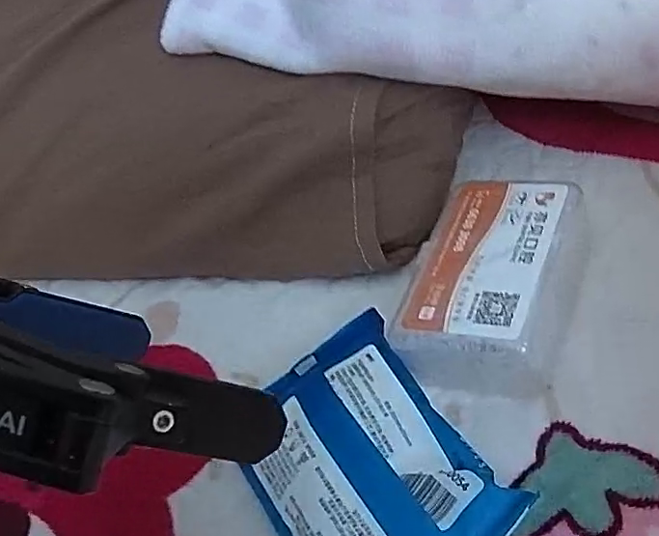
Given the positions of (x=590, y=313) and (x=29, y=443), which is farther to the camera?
(x=590, y=313)

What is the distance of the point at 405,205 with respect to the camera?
33.7 centimetres

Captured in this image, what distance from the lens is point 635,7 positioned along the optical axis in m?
0.269

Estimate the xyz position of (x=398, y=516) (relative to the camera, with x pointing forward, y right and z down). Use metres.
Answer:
(0.215, 0.021, 0.077)

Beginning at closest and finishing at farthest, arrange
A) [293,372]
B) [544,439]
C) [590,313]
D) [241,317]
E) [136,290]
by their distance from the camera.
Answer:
1. [544,439]
2. [590,313]
3. [293,372]
4. [241,317]
5. [136,290]

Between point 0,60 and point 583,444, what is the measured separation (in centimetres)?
39.8

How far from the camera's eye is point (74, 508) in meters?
0.295

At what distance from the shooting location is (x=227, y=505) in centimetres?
27.0

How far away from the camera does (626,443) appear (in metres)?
0.223

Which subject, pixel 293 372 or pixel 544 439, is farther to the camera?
pixel 293 372

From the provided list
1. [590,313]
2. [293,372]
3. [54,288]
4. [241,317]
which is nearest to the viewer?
[590,313]

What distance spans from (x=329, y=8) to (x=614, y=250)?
15.9 centimetres

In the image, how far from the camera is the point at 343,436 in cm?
24.6

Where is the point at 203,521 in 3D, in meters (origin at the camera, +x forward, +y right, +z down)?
(0.268, -0.051, 0.098)

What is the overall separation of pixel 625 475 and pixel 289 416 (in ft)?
0.412

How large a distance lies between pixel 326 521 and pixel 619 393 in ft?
0.370

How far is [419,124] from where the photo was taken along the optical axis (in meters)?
0.337

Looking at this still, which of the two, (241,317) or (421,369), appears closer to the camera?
(421,369)

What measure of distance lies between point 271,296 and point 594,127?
0.598ft

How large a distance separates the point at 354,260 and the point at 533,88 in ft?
0.374

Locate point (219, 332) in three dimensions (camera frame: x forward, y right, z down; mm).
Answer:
(344, -53, 31)

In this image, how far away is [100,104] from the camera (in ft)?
1.232

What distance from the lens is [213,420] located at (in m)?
0.171
